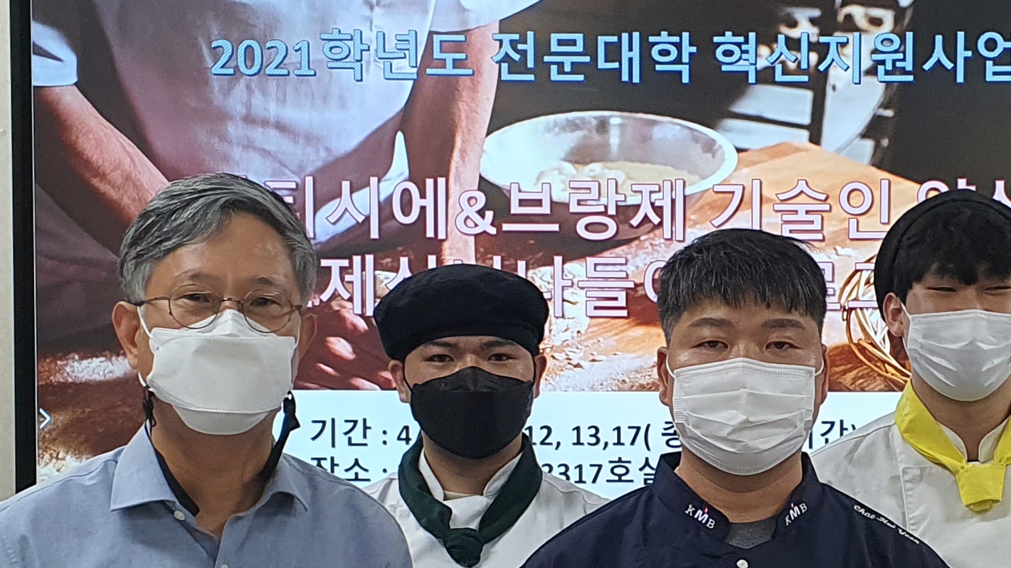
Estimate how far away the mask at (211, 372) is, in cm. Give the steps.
Opposite edges: (144, 379), (292, 379)
Actual size ≈ 13.5 cm
Size in the image = 292 − 144 = 148 px
Focal length ≈ 2150 px
Depth = focal length × actual size ÷ size in the image = 2150 × 13.5 ÷ 148 = 196.1 cm
